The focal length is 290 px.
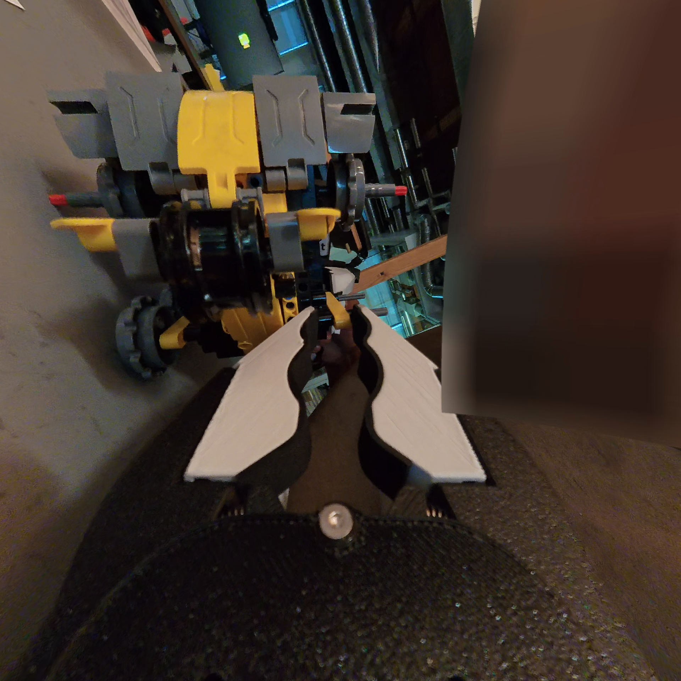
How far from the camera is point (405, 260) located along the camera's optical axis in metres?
2.999

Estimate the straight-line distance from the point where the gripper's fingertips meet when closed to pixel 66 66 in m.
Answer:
0.267

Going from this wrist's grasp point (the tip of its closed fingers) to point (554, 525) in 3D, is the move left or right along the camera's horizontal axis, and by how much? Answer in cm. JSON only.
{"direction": "right", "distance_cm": 4.1}

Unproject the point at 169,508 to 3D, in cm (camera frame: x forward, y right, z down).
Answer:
(5.8, -3.5, 3.4)

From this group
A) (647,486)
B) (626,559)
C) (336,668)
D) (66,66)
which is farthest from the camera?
(66,66)

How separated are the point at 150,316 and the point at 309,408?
6.613ft

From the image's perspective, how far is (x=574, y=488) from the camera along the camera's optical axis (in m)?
0.185

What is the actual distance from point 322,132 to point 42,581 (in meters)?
0.162

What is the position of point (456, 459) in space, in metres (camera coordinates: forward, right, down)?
(0.067, 0.027, 0.028)

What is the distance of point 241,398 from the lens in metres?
0.083

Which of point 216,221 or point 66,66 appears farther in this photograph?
point 66,66

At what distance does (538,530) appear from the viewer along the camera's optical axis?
5.5cm

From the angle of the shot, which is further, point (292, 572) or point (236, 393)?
point (236, 393)

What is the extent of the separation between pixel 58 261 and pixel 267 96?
11.2cm

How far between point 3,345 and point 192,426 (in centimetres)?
7.2

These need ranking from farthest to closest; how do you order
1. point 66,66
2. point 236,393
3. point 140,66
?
point 140,66 > point 66,66 > point 236,393

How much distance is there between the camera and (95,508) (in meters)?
0.095

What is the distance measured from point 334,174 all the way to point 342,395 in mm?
236

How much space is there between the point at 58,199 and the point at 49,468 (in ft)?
0.375

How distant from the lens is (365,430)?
0.078m

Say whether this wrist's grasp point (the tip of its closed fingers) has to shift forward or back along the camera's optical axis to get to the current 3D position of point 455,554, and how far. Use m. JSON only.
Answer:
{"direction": "back", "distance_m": 0.105}

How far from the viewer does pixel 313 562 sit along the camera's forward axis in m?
0.047

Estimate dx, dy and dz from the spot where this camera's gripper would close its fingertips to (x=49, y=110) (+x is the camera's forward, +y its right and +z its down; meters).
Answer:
(0.009, -0.165, -0.116)

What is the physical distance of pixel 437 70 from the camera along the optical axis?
328.7 cm

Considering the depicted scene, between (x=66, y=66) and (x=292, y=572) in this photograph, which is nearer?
(x=292, y=572)

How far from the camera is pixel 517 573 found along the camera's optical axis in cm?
4.6

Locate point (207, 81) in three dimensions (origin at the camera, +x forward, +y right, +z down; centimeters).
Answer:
(297.5, -138.3, -269.5)
